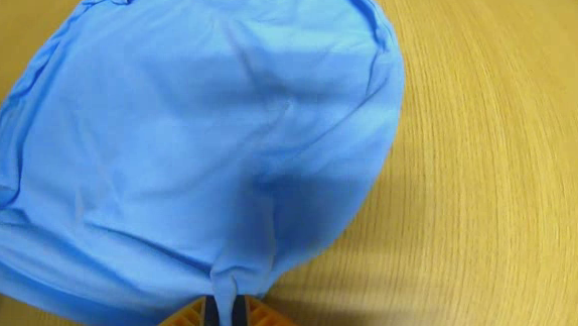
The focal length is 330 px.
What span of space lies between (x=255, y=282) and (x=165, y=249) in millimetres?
53

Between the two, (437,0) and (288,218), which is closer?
(288,218)

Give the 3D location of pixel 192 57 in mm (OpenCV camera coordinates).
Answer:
(-72, -94, 231)

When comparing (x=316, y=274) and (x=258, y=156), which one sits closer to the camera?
(x=316, y=274)

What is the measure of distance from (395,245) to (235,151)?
0.363ft

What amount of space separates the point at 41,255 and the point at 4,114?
6.86 inches

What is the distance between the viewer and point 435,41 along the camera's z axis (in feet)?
0.748

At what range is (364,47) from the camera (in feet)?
0.728

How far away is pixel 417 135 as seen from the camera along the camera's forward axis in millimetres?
192

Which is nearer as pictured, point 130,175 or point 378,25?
point 130,175

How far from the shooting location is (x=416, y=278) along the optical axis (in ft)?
0.510

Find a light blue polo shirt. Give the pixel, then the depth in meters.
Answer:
[200, 110], 0.207 meters

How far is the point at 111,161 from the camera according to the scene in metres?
0.188

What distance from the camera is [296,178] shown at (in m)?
0.180

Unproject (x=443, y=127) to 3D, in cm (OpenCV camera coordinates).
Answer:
(10.2, -2.5, 19.4)

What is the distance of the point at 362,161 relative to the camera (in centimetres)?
18.0

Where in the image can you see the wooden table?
(533, 171)

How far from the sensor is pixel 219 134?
0.646 feet

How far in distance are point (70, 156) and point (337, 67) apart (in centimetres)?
20.2
